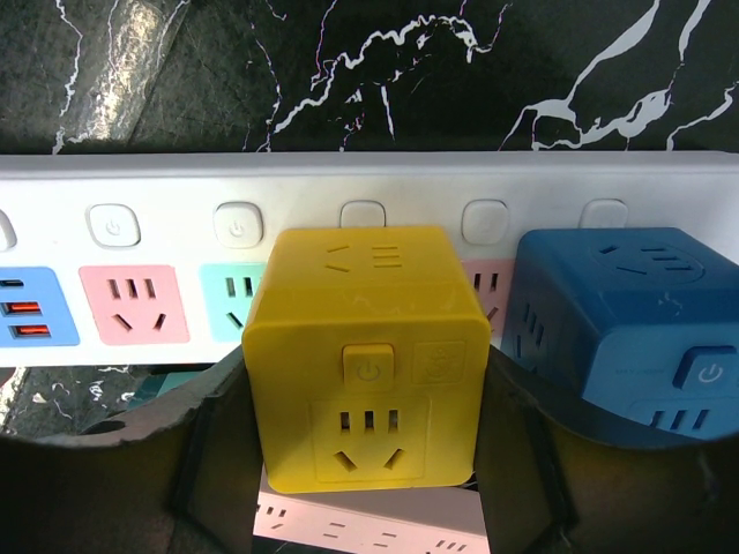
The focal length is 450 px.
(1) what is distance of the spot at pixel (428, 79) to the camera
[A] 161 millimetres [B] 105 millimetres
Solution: [A] 161 millimetres
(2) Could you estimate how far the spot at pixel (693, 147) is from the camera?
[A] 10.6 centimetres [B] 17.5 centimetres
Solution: [B] 17.5 centimetres
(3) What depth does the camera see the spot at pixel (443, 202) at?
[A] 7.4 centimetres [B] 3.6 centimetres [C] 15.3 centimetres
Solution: [C] 15.3 centimetres
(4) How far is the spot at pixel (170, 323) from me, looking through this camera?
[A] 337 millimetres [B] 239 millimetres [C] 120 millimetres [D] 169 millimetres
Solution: [D] 169 millimetres
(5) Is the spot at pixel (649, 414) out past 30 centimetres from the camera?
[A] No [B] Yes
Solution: [A] No
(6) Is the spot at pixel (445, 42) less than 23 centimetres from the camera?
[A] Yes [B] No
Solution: [A] Yes
